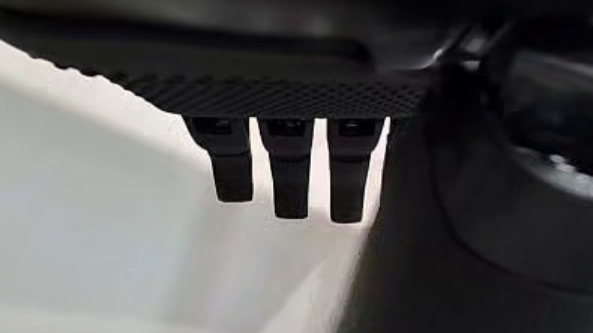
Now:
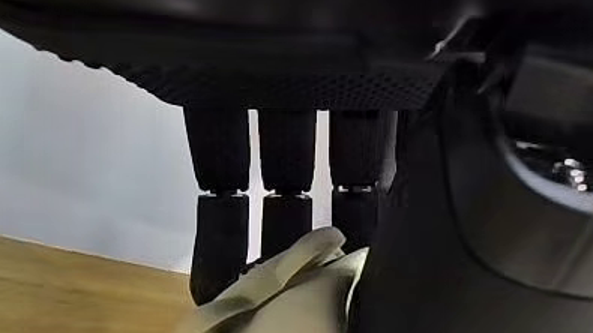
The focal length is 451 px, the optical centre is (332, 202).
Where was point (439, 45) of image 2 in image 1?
on the gripper
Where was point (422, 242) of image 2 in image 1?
on the gripper
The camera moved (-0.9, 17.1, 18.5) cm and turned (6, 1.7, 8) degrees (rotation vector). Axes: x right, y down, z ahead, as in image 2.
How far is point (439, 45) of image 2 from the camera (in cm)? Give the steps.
Match in image 1: it moves with the camera, so can't triangulate
Depth by eye ≈ 5.7 cm
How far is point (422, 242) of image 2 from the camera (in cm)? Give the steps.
Match in image 1: it moves with the camera, so can't triangulate
Depth by eye ≈ 6.3 cm
